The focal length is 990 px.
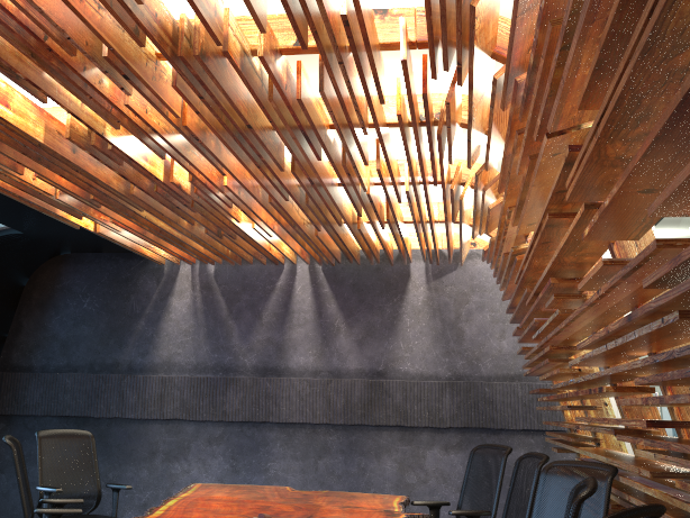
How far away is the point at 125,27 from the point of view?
389 cm

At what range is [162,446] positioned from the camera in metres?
10.8

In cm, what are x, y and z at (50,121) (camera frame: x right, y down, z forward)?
(-178, -81, 581)

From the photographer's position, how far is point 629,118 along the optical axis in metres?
2.78

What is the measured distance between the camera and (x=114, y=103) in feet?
16.2

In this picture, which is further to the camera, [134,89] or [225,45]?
[134,89]

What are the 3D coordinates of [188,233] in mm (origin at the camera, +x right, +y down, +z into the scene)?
(-1429, -229, 9018)

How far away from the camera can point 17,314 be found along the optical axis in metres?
11.2

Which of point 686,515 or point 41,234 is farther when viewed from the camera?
point 41,234

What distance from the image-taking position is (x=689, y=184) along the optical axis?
229 cm

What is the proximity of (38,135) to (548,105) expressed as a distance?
3.19 meters

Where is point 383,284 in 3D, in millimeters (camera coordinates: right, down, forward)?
(405, 259, 10801)

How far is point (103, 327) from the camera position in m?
11.1

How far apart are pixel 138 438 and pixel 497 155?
6417 millimetres

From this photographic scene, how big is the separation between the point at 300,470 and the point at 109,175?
4.77m

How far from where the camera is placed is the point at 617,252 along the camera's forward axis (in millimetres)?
4332

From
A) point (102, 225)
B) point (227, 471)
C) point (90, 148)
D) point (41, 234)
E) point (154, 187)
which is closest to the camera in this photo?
point (90, 148)

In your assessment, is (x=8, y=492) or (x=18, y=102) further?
(x=8, y=492)

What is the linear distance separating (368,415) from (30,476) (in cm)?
370

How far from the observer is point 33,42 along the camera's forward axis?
409 centimetres

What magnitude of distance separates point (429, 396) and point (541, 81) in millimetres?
7135

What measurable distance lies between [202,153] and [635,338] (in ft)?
10.4

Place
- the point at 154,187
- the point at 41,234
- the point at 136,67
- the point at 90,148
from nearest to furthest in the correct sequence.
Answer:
the point at 136,67, the point at 90,148, the point at 154,187, the point at 41,234
